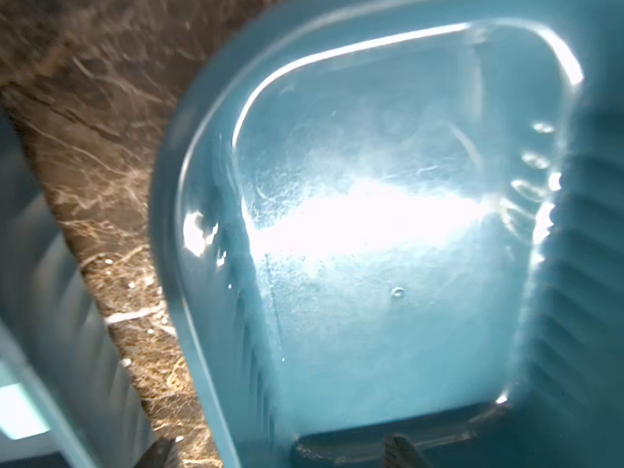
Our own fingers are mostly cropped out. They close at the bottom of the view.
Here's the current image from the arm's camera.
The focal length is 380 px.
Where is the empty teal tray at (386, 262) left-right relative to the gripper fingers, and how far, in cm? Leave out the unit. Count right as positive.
5.0
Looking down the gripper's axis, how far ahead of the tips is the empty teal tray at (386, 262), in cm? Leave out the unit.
8.7
